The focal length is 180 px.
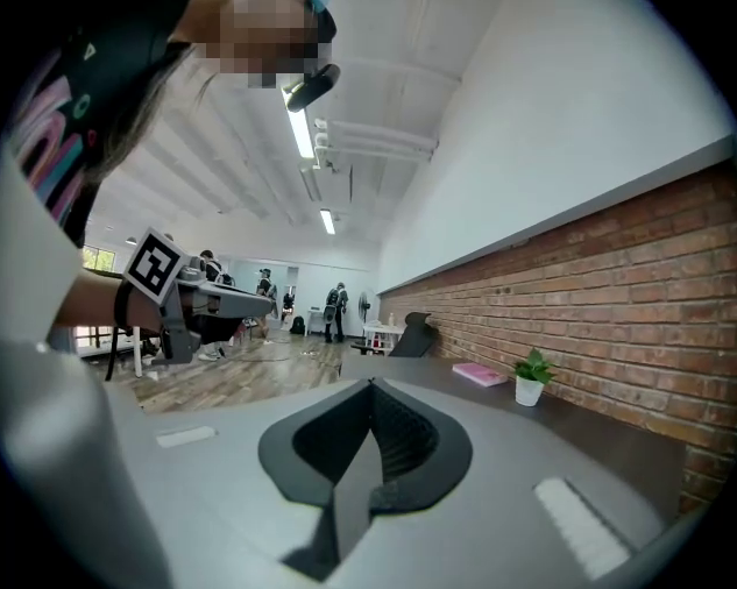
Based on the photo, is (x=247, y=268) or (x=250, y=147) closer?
(x=250, y=147)

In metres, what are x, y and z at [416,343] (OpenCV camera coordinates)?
(0.414, 0.431, 1.465)

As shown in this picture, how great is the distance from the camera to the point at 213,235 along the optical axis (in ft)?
12.621

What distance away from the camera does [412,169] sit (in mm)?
2129

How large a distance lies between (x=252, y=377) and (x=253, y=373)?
0.136m

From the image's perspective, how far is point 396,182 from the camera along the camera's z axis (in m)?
2.472

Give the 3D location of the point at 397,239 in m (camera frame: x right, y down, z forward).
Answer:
(0.494, -0.943, 2.882)

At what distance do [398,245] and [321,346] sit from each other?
8.260ft

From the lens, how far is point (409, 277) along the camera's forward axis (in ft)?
6.693

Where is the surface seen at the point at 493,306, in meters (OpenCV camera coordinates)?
(0.698, 0.070, 0.860)

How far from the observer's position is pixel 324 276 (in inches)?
174.40

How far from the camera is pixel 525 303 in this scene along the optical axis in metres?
0.643

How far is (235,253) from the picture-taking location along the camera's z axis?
13.006ft

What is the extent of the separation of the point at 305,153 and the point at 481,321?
253.0 cm

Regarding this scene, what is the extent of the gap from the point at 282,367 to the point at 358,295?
269.0 cm

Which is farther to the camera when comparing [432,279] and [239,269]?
[239,269]

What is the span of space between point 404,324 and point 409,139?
2231 millimetres

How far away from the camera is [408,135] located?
136.6 cm

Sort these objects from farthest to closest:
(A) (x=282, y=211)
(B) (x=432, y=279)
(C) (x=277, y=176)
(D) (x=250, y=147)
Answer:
(A) (x=282, y=211), (C) (x=277, y=176), (D) (x=250, y=147), (B) (x=432, y=279)

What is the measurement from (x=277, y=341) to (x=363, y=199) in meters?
3.340

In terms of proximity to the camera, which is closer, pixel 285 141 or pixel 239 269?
pixel 285 141

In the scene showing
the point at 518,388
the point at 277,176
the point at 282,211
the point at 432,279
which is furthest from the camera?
the point at 282,211

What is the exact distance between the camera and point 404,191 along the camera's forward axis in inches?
104.75
